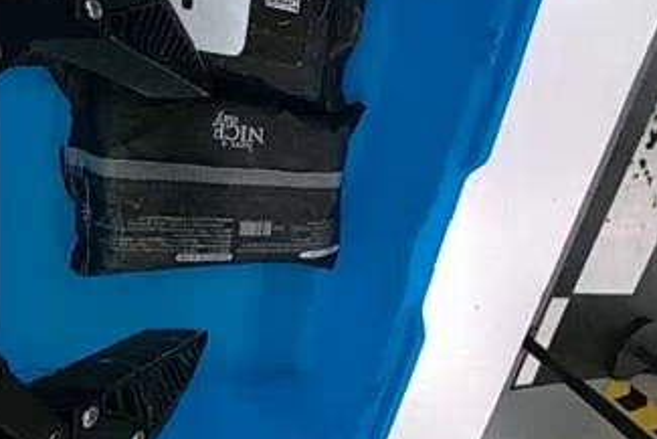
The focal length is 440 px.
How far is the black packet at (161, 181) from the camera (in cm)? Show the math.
Actual size ≈ 12.4 cm
Edge pixels: (63, 169), (337, 204)
Size in pixels = sqrt((337 - 63)^2 + (204 - 169)^2) = 276 px
Distance from the camera = focal length * actual size / size in pixels = 440 * 12.4 / 276 = 19.8 cm
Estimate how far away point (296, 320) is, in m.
0.271
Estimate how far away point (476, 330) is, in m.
0.346
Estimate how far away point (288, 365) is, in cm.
28.0
